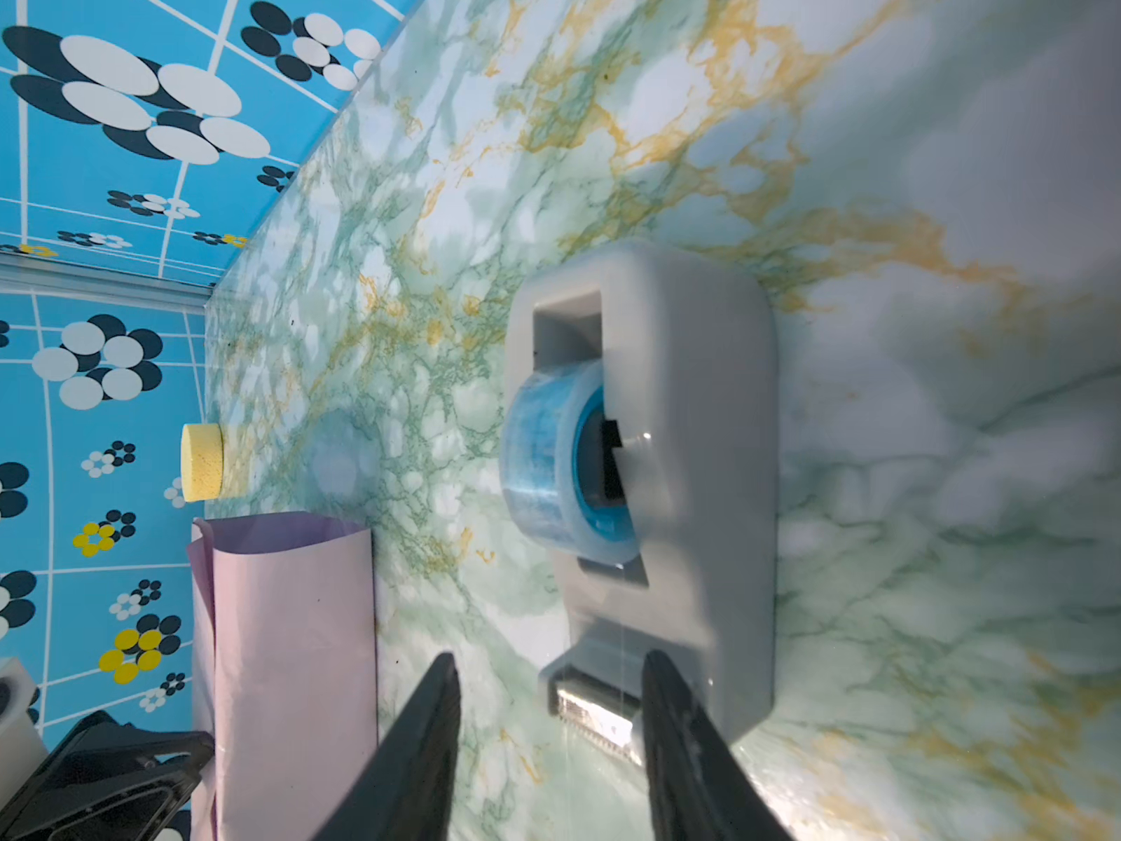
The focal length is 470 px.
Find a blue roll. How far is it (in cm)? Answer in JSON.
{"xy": [554, 404], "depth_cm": 10.0}
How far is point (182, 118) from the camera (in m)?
0.415
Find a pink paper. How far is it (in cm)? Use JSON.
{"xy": [283, 570], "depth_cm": 24.4}
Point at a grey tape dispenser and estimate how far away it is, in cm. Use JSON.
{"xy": [643, 310], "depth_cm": 9.6}
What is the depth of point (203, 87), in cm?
38.1
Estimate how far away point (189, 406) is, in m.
0.795
